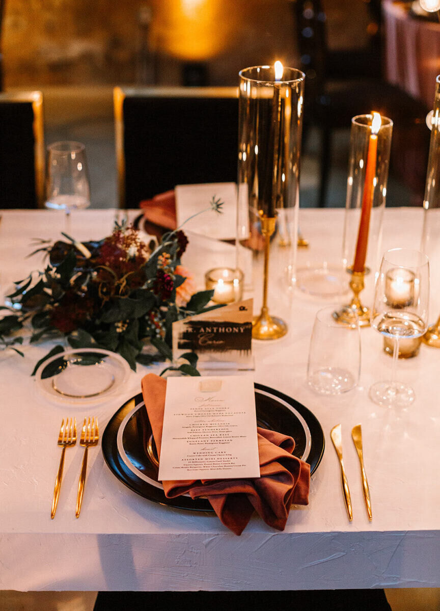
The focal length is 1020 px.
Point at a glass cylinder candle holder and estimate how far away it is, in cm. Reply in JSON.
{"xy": [269, 175], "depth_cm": 159.1}
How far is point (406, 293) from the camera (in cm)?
146.5
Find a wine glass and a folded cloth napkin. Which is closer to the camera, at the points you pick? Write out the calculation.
Wine glass: at (400, 314), depth ≈ 146.1 cm
Folded cloth napkin: at (240, 492), depth ≈ 126.1 cm
Compare the depths: 126.1 < 146.1
Answer: folded cloth napkin
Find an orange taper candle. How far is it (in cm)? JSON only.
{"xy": [367, 196], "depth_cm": 161.5}
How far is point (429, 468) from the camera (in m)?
1.360
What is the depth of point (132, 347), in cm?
156.6
